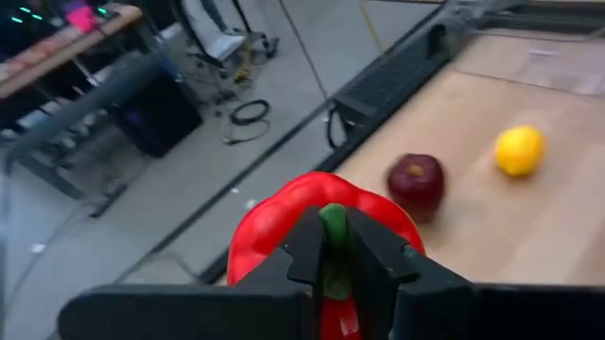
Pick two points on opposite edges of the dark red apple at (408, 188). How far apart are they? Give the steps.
Actual size ≈ 5.9 cm
Edges: (388, 188), (444, 188)
Size in the image = 444 − 388 = 56 px
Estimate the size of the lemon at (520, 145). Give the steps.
Actual size ≈ 6.0 cm
Edges: (520, 127), (520, 175)
Size in the image = 175 − 127 = 48 px
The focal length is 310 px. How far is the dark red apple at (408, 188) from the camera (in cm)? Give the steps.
Depth = focal length × actual size / size in the image = 310 × 5.9 / 56 = 32.7 cm
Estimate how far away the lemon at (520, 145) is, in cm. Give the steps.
Depth = focal length × actual size / size in the image = 310 × 6.0 / 48 = 38.8 cm
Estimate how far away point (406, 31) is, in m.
2.378
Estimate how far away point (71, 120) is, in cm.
210.2
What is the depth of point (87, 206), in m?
2.194
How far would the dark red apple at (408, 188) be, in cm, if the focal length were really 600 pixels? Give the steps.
Depth = focal length × actual size / size in the image = 600 × 5.9 / 56 = 63.2 cm
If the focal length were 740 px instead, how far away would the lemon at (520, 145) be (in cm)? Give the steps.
Depth = focal length × actual size / size in the image = 740 × 6.0 / 48 = 92.5 cm
